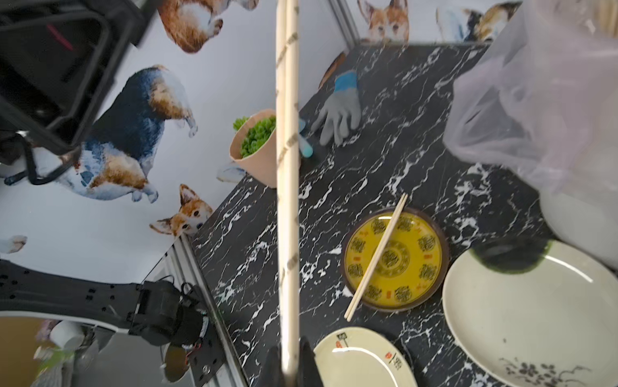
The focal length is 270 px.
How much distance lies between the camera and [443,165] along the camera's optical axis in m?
0.448

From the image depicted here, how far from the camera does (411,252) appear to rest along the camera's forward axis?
392 millimetres

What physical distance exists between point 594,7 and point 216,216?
27.95 inches

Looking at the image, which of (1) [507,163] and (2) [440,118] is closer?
(1) [507,163]

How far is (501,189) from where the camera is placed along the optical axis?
1.252ft

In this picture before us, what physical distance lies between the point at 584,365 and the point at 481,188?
0.681 feet

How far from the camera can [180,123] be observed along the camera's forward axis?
2.154ft

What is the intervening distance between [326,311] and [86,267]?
0.646 meters

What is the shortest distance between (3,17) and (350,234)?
1.367 ft

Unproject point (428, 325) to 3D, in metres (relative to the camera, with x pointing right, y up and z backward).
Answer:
(0.146, -0.153, -0.338)

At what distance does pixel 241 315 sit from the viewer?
1.637ft

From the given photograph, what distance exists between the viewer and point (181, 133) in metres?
0.665

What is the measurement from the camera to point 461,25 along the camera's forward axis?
589mm

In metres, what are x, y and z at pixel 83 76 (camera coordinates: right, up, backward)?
(-0.101, 0.048, -0.116)

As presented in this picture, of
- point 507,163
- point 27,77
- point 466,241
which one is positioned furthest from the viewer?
point 466,241

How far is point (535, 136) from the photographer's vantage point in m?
0.215

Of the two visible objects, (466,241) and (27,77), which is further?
(466,241)
